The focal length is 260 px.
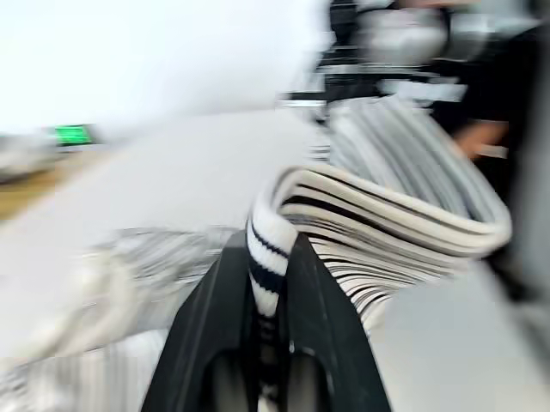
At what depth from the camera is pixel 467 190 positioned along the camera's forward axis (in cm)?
11.9

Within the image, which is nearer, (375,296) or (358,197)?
(358,197)

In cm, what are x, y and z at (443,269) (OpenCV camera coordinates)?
(7.5, 2.2, 11.9)

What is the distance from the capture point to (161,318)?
0.699 feet

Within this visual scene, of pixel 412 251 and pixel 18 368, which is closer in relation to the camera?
pixel 412 251

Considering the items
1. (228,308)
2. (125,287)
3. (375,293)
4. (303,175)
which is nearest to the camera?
(228,308)

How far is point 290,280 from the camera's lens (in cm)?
6.1

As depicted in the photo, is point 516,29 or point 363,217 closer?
point 363,217

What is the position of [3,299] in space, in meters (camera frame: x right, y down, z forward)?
(-0.282, 0.082, 0.262)

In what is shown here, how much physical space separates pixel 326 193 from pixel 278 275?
42mm

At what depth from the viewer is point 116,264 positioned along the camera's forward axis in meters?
0.26

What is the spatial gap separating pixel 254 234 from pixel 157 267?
0.730 ft

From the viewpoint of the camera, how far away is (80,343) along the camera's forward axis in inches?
8.18

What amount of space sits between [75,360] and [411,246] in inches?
9.35

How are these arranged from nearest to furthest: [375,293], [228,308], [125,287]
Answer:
[228,308], [375,293], [125,287]

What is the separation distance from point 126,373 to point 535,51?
1.195 ft

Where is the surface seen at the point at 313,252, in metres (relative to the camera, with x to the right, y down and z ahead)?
(0.009, 0.009, 0.069)

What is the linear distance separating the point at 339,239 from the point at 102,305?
0.783ft

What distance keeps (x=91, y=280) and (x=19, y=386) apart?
0.324ft

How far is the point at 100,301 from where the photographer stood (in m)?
0.24

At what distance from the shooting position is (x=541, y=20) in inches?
6.72

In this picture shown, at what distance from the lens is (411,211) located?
0.332ft

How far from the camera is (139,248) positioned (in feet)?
0.92
